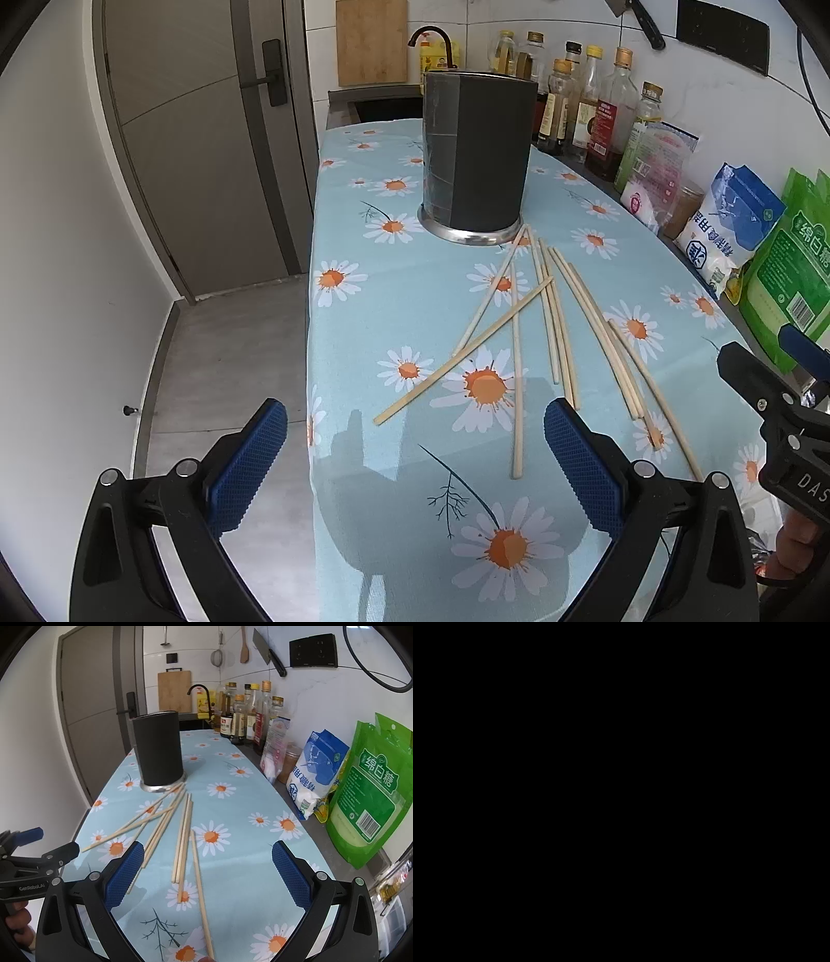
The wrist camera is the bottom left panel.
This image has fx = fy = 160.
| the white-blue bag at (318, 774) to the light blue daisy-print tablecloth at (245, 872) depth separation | 4.4cm |
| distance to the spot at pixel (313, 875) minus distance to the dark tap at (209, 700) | -91.5cm |
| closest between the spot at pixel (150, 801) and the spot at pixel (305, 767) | the spot at pixel (305, 767) |
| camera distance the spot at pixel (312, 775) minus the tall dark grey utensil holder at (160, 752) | -5.4cm |
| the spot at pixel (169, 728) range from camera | 28.7cm |
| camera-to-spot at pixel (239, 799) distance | 31.5cm |
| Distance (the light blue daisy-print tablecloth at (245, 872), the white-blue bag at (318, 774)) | 21.2cm |
